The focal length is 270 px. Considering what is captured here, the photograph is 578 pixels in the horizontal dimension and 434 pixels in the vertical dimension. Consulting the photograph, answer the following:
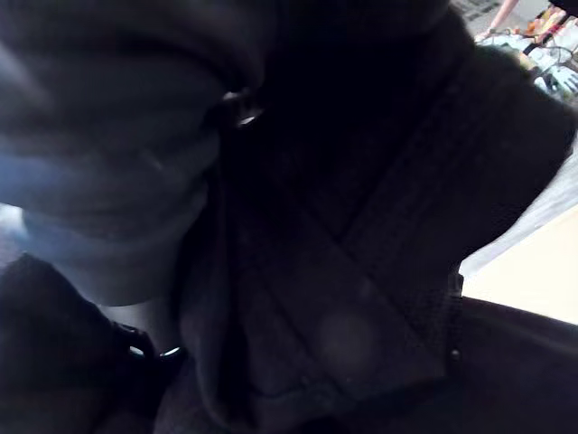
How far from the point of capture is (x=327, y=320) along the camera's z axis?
61 millimetres

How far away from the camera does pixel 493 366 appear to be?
9.2cm

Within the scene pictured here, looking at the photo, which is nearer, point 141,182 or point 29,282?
point 141,182

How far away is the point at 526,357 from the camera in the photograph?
92 millimetres

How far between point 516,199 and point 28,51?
0.303 feet

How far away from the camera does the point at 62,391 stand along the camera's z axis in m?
0.078

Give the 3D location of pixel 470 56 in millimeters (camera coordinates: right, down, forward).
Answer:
(41, -38, 59)

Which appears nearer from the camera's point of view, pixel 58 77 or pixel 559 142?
pixel 58 77

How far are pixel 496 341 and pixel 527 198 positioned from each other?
63 mm

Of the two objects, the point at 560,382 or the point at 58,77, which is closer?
the point at 58,77

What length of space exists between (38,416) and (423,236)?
115 mm

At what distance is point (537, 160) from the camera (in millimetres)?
60

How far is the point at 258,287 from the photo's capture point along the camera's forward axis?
65 millimetres

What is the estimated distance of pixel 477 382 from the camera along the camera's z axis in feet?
0.292

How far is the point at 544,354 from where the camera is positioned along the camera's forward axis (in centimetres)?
9.2

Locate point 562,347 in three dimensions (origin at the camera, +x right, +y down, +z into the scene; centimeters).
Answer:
(9.9, 4.2, 9.2)

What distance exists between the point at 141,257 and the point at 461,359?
106mm

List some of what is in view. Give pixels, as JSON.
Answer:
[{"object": "dark cloth", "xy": [360, 226]}]
